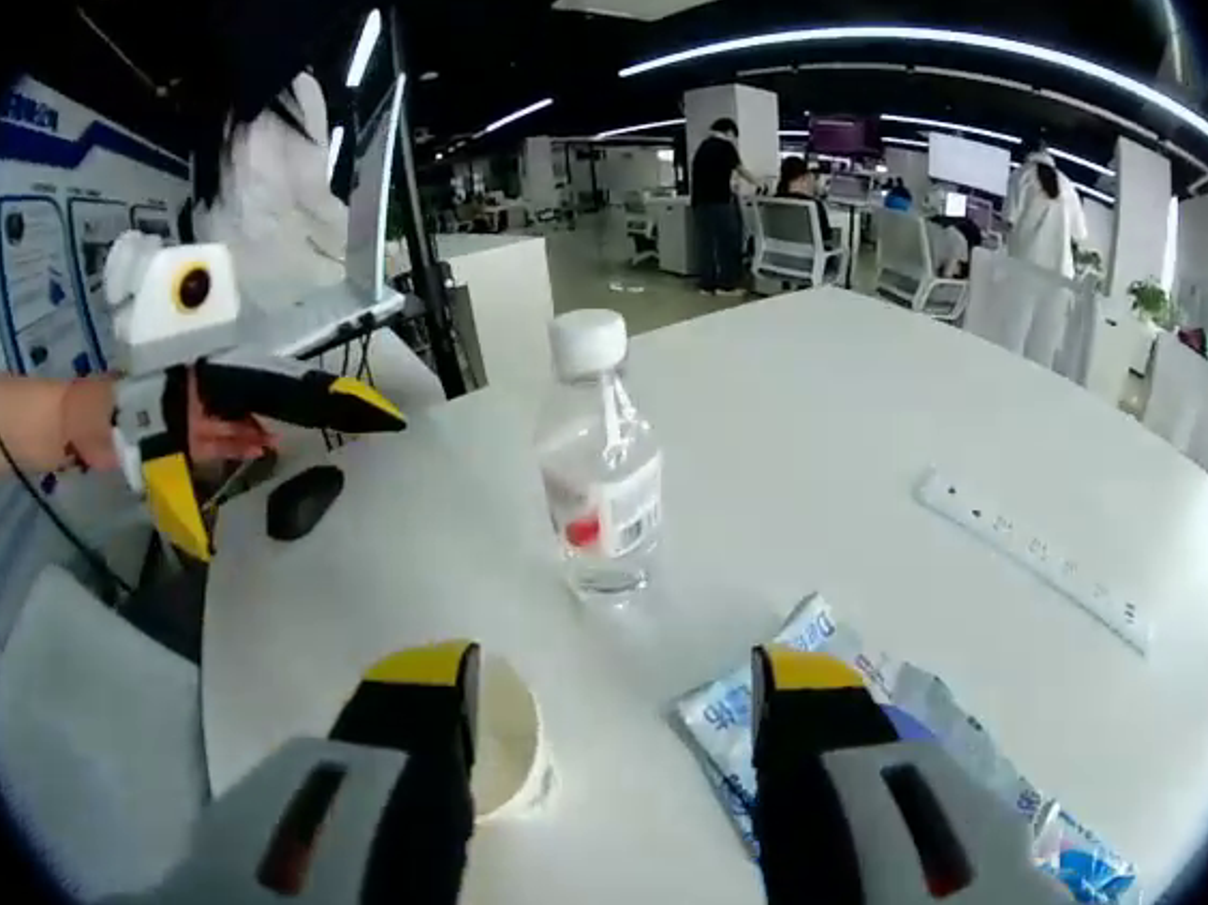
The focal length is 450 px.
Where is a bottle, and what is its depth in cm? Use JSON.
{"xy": [599, 455], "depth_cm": 19.7}
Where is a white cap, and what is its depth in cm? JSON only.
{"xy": [584, 337], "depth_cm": 17.5}
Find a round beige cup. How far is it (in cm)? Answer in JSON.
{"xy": [513, 777], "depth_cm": 11.6}
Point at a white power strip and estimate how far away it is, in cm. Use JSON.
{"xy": [943, 494], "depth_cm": 31.6}
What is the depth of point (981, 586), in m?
0.232
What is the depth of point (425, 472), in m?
0.406
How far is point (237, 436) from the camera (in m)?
0.212
